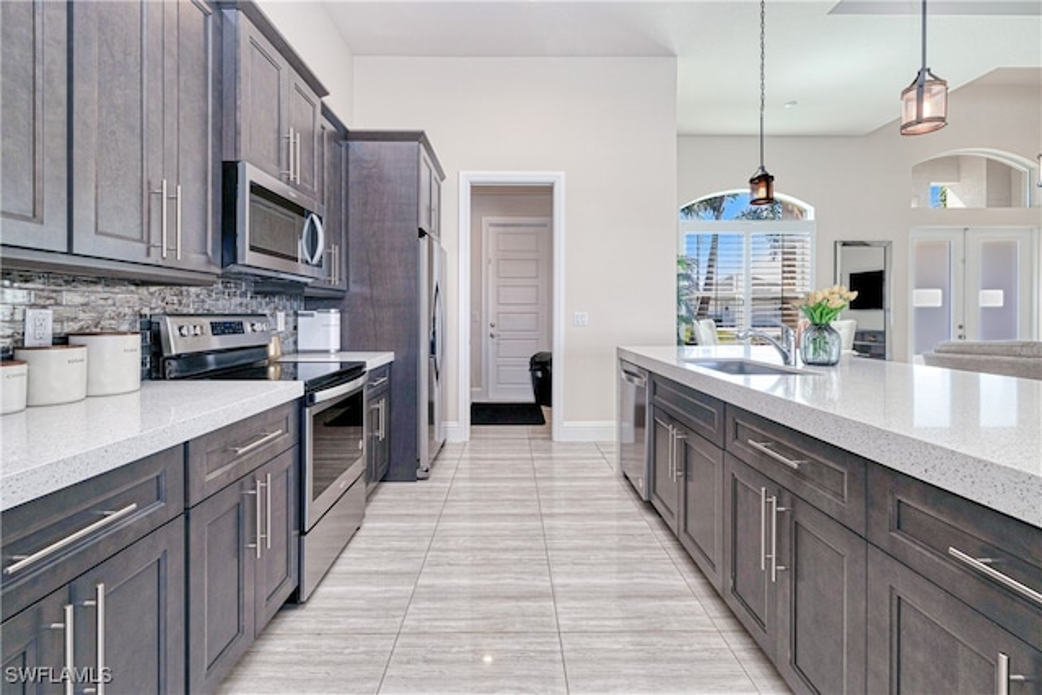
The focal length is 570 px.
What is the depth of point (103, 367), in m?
1.627
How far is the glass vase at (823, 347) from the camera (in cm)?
248.8
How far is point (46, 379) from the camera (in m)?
1.432
